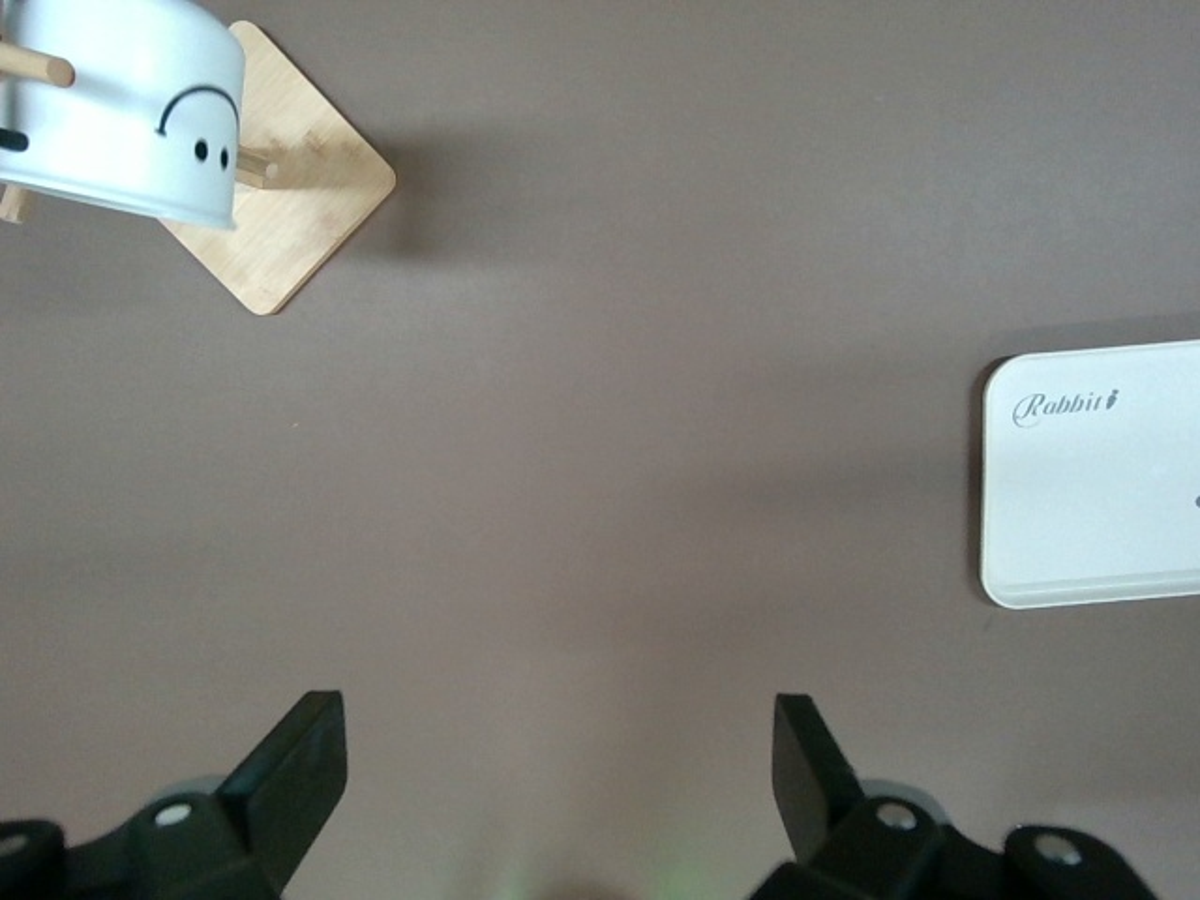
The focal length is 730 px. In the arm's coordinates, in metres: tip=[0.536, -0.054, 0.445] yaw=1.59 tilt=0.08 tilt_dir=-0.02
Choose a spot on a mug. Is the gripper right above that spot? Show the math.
Mug: at (139, 139)
Going straight down, the gripper lands at: (595, 443)
Gap right in the picture ≈ -0.180 m
Gap up in the picture ≈ 0.171 m
Picture right, in the arm's axes = (cos(yaw), sin(yaw)) = (cos(1.59), sin(1.59)) = (-0.019, 1.000)
Picture up, in the arm's axes = (-sin(yaw), cos(yaw)) = (-1.000, -0.019)
Move = gap right × picture right + gap up × picture up = -0.180 × (-0.019, 1.000) + 0.171 × (-1.000, -0.019) = (-0.168, -0.183) m
Target = tip + move = (0.536, -0.054) + (-0.168, -0.183) = (0.368, -0.237) m
Length of the move = √((-0.168)² + (-0.183)²) = 0.248 m
Lined up (within 0.02 m)? 0.248 ≥ 0.02, so no
